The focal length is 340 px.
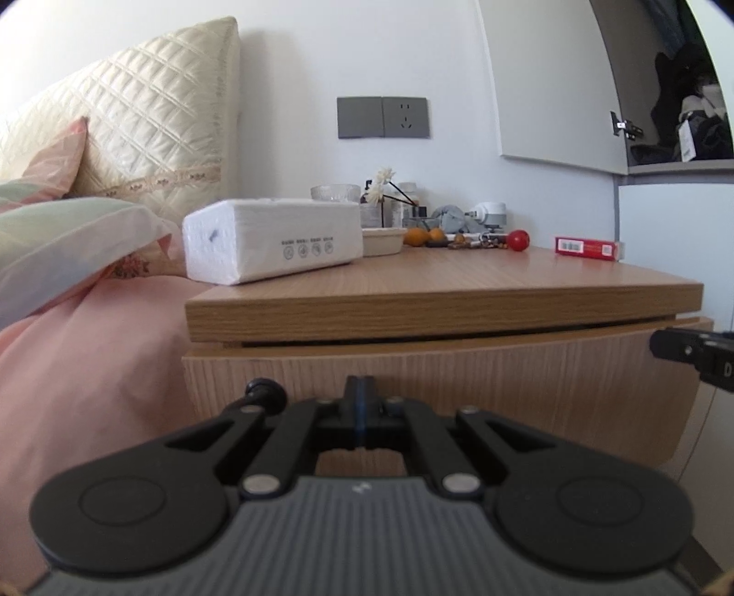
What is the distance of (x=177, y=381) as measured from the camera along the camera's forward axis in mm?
276

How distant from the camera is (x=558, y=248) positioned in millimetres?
367

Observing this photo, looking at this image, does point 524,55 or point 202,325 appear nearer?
point 202,325

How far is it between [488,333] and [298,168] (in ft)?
1.688

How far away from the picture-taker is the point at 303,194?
59.3 cm

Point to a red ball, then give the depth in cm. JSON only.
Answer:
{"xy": [519, 239], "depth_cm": 40.2}

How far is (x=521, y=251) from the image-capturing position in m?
0.409

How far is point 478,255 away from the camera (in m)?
0.353

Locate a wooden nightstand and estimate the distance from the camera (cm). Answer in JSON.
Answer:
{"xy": [441, 303], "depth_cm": 17.8}

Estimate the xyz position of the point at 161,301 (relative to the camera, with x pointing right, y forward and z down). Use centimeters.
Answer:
(-22.0, 32.2, -0.3)

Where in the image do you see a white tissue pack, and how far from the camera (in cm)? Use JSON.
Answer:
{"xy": [271, 241], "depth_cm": 22.8}

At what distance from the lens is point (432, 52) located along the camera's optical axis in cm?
53.1

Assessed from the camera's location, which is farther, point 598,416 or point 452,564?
point 598,416

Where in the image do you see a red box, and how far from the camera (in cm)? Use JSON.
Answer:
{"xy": [585, 248], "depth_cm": 33.5}

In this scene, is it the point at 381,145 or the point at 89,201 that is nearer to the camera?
the point at 89,201

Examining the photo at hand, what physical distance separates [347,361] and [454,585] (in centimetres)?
12.8

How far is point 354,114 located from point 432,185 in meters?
0.199

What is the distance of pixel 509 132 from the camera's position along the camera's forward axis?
21.99 inches

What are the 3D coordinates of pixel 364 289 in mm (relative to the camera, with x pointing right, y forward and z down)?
(0, 188, -8)

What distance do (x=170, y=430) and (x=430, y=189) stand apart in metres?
0.563

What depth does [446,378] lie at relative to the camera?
16.3 cm
